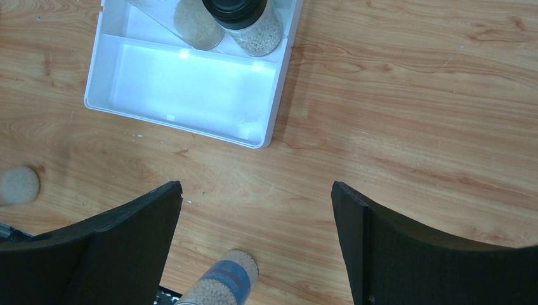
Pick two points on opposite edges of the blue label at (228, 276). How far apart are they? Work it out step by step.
True size: about 5.3 cm
Edges: (212, 266), (249, 291)
Apparent size = sqrt((249 - 212)^2 + (291 - 266)^2) = 45 px
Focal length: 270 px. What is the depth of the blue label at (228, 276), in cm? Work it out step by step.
Depth = focal length * true size / apparent size = 270 * 5.3 / 45 = 31.8 cm
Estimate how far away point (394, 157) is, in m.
0.330
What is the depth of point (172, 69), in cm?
39.3
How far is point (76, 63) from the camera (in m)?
0.433
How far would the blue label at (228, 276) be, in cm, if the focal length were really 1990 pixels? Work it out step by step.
Depth = focal length * true size / apparent size = 1990 * 5.3 / 45 = 234.4 cm
